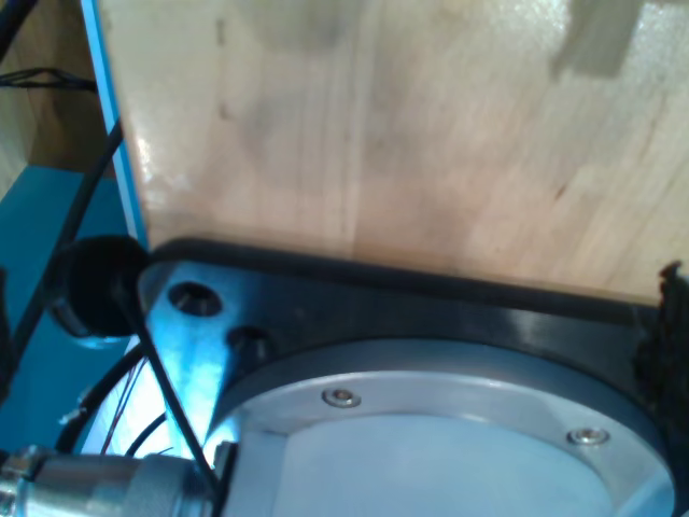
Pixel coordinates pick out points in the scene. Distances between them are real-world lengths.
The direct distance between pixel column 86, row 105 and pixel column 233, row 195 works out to 103.0 cm.
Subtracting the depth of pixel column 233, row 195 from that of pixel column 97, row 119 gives 94.6 cm.
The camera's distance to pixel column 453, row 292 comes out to 12.4 cm.
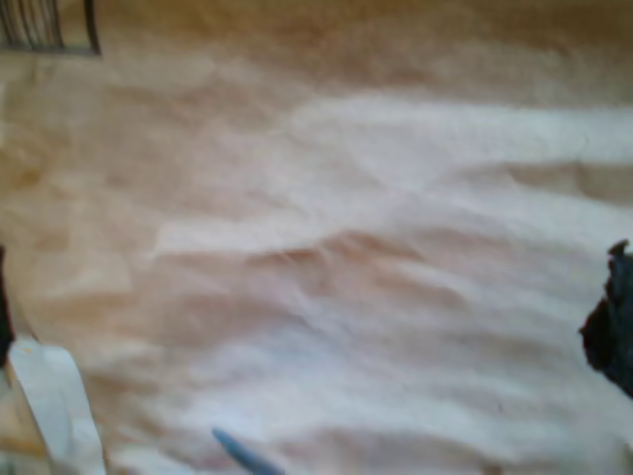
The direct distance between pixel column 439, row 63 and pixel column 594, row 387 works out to 16.8 cm.
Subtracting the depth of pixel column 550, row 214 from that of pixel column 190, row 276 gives 6.8 cm.
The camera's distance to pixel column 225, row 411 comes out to 33.6 cm.
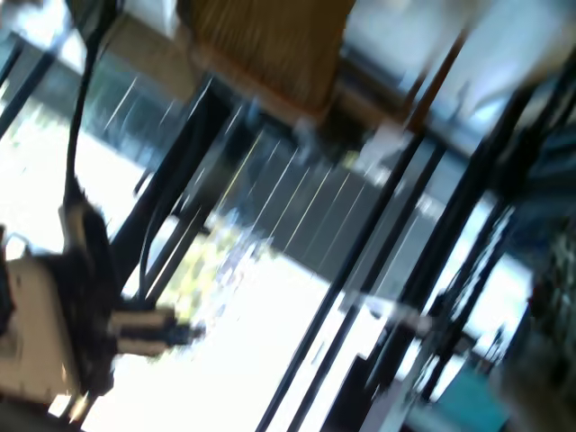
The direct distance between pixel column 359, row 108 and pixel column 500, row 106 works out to 54.3 cm.
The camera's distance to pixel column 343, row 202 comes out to 273.6 cm.
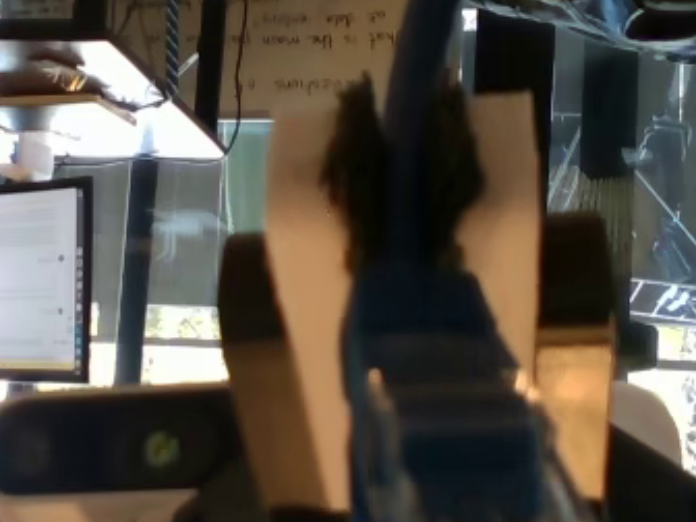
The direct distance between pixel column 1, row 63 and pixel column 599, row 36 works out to 94.2 cm.
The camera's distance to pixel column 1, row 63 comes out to 182.0 cm.
